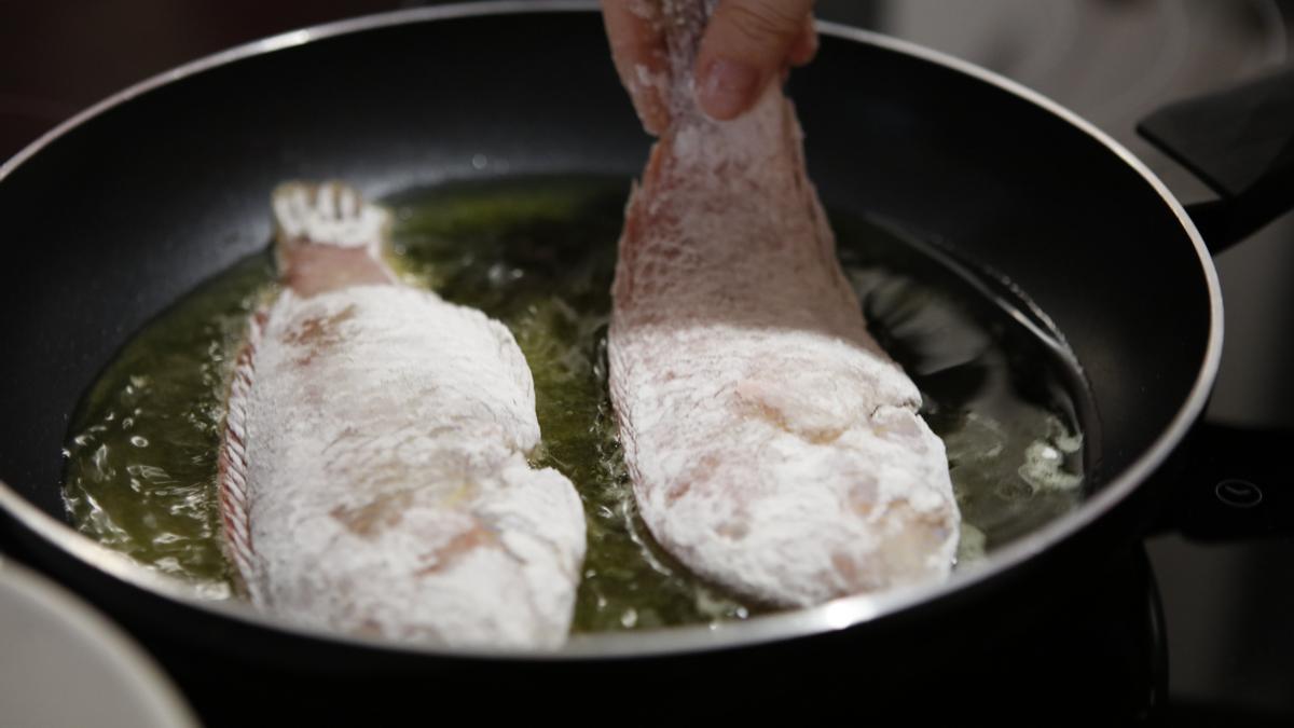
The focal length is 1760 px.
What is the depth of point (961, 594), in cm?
31.8
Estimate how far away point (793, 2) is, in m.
0.442
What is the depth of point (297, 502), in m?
0.375
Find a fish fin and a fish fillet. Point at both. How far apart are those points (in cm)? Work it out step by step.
Fish fin: pixel (238, 464), depth ≈ 40.7 cm
Fish fillet: pixel (390, 452), depth ≈ 38.3 cm
Difference in the image plane ≈ 3.9 cm
Depth difference = 40.7 - 38.3 = 2.4 cm
Straight-line distance = √(difference in the image plane² + depth difference²) = √(3.9² + 2.4²) = 4.6 cm
